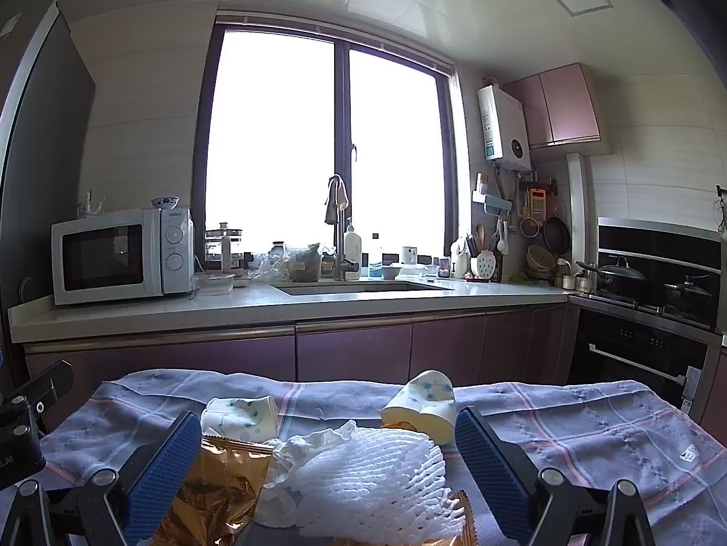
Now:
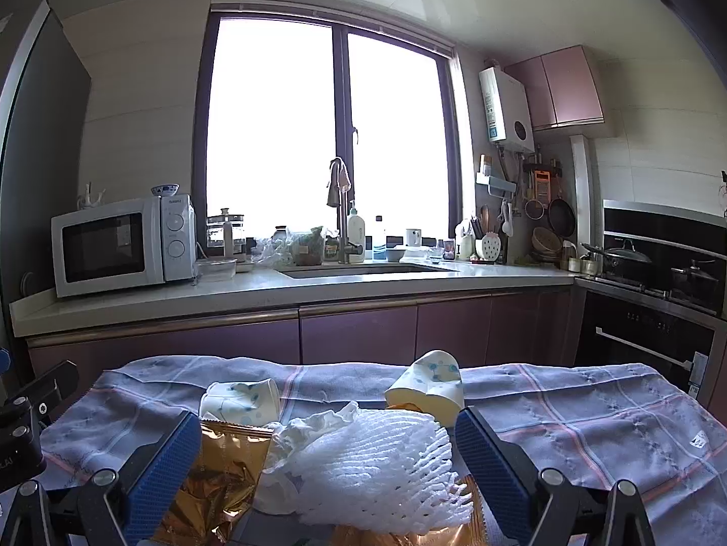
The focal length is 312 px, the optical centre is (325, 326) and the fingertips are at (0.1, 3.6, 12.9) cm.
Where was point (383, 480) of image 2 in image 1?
[380, 494]
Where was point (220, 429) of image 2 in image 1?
[222, 445]
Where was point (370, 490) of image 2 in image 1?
[368, 505]
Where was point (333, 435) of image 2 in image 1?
[332, 452]
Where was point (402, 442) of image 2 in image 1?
[399, 460]
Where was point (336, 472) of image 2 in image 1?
[335, 487]
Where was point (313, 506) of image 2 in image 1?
[312, 519]
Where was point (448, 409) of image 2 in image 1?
[442, 428]
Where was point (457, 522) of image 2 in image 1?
[450, 535]
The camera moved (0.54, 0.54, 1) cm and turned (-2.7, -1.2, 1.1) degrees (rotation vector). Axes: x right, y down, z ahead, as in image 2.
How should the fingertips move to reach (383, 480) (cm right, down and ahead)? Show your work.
Match in image 1: (380, 494)
Lens distortion: too large to triangulate
Depth by eye ≈ 15.1 cm
Right of the camera ≈ 3.1 cm
Down from the camera ≈ 8.2 cm
Offset = (right, down, depth) - fingertips = (3.1, 8.2, 15.1) - (0.1, 3.6, 12.9) = (3.0, 4.6, 2.2) cm
If I closed now, would that point be between the fingertips? no
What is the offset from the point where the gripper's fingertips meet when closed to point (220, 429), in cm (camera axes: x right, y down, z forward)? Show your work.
Match in image 1: (222, 445)
Lens distortion: too large to triangulate
Depth by eye ≈ 22.5 cm
Right of the camera ≈ -8.2 cm
Down from the camera ≈ 8.0 cm
Offset = (right, down, depth) - fingertips = (-8.2, 8.0, 22.5) - (0.1, 3.6, 12.9) = (-8.3, 4.4, 9.6) cm
If I closed now, would that point be between the fingertips? no
